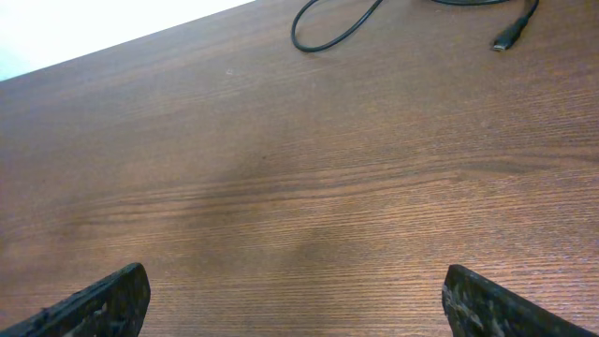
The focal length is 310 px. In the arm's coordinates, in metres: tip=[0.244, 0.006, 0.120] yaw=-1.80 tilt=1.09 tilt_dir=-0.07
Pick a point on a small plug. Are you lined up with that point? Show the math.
Small plug: pixel (506, 38)
Where the gripper would land if it went straight down: below the image
Gap right in the image ≈ 0.181 m
Gap up in the image ≈ 0.258 m
Image right, in the arm's axes = (cos(yaw), sin(yaw)) = (cos(-1.80), sin(-1.80)) = (-0.227, -0.974)
Image up, in the arm's axes = (-sin(yaw), cos(yaw)) = (0.974, -0.227)
Move = gap right × image right + gap up × image up = 0.181 × (-0.227, -0.974) + 0.258 × (0.974, -0.227) = (0.210, -0.235) m
Target = tip + move = (0.244, 0.006) + (0.210, -0.235) = (0.454, -0.229) m
Length of the move = √(0.210² + (-0.235)²) = 0.315 m
Lined up (within 0.02 m)? 0.315 ≥ 0.02, so no
